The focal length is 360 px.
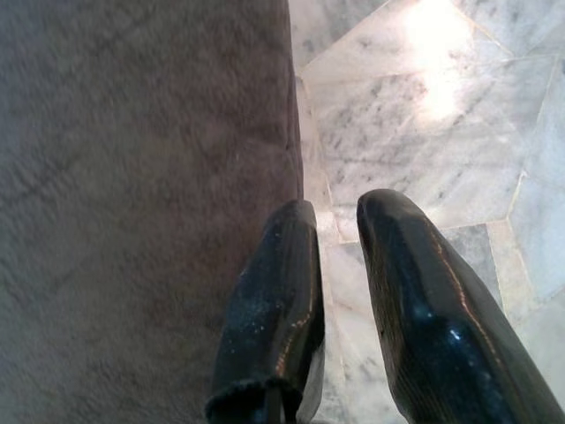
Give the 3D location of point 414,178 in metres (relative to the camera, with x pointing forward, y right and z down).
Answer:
(0.683, 0.252, -0.053)

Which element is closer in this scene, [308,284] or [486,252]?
[308,284]

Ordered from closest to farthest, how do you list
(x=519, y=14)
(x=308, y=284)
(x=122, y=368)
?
(x=308, y=284)
(x=122, y=368)
(x=519, y=14)

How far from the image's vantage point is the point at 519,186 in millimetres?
696

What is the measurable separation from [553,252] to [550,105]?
0.284 metres

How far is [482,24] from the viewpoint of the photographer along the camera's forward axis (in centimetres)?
62.2

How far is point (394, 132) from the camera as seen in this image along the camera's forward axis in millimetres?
689

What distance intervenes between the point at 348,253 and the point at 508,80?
44.8 centimetres

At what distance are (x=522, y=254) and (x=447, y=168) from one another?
0.221m

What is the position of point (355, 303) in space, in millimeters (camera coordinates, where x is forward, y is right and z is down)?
(670, 136, 182)

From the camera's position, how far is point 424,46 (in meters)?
0.649

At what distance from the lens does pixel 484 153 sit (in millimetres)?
696

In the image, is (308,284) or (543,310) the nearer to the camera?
(308,284)

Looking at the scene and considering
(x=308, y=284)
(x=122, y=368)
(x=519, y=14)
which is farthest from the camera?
(x=519, y=14)

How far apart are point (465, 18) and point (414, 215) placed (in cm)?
71.1

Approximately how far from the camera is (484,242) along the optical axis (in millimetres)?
683

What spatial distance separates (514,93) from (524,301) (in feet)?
1.316

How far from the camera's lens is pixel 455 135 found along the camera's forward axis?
69.5 centimetres

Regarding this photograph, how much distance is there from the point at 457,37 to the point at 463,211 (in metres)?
0.318

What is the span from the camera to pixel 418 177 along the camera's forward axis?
0.684 metres

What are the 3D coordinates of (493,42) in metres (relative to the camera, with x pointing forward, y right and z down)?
(0.640, 0.380, -0.293)

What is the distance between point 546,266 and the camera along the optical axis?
686 mm

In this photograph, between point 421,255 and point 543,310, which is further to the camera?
point 543,310
